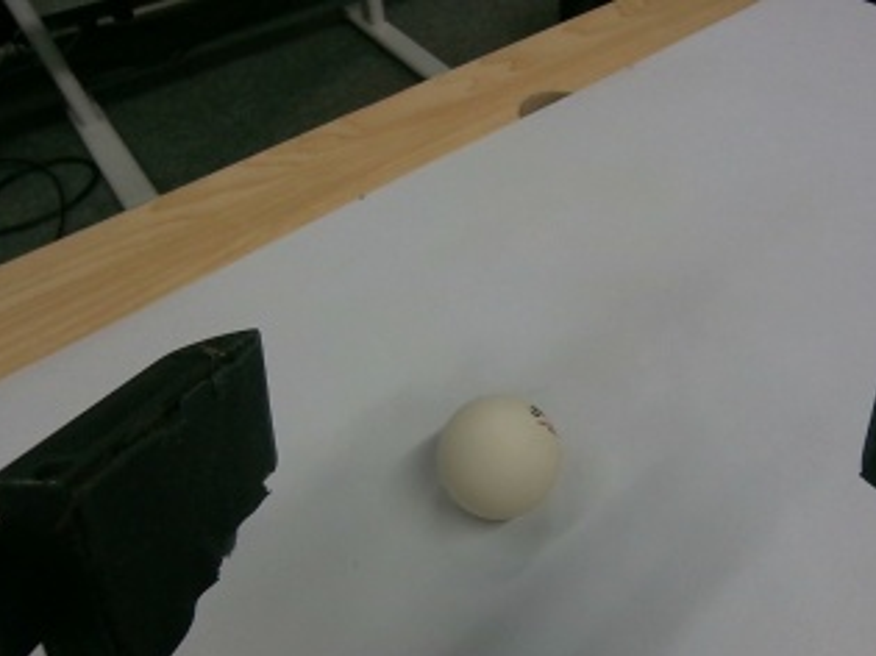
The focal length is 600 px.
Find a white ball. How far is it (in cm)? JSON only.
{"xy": [499, 457], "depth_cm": 17.9}
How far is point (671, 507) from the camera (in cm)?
20.6
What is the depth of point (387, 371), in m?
0.239
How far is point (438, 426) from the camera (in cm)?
22.4
